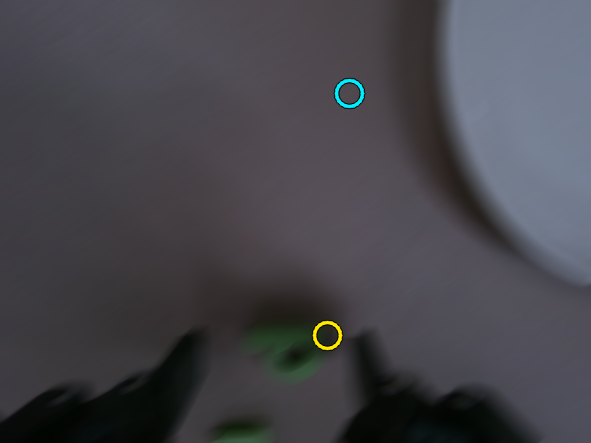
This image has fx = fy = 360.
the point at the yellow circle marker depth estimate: 6.4 inches
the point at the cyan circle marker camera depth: 6.0 inches
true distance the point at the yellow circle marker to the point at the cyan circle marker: 4.2 inches
